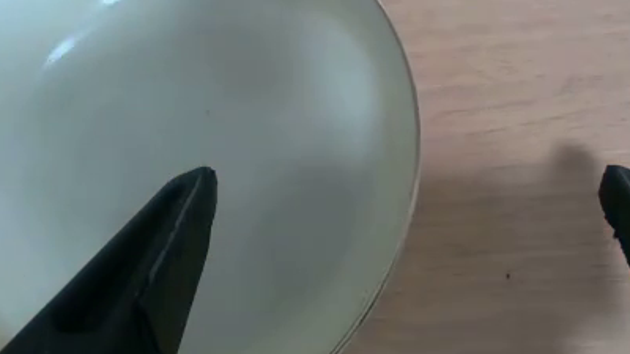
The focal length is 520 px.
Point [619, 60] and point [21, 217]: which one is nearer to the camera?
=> Of the two, point [619, 60] and point [21, 217], the one nearest the camera is point [619, 60].
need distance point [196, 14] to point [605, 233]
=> Measured in 3D, the distance from point [196, 14] to point [605, 233] is 14.1 cm.
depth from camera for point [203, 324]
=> The z-distance from the camera to point [203, 324] is 15.4 cm.
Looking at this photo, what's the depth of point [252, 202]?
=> The distance between the lens and point [252, 202] is 16.0 cm.
